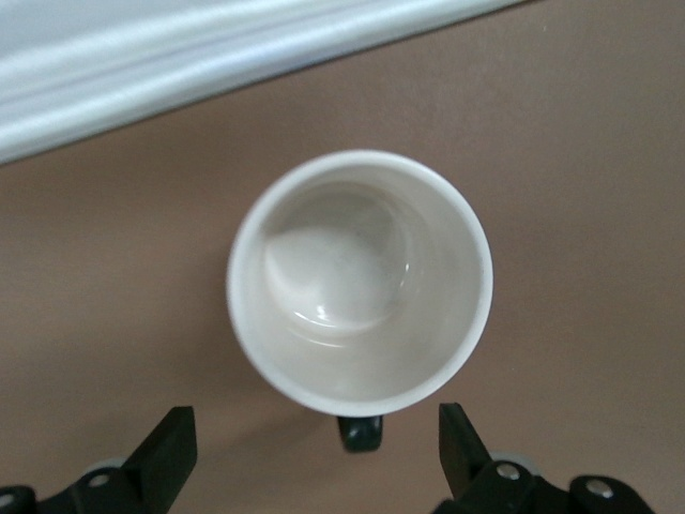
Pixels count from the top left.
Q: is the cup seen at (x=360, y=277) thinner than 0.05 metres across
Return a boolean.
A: False
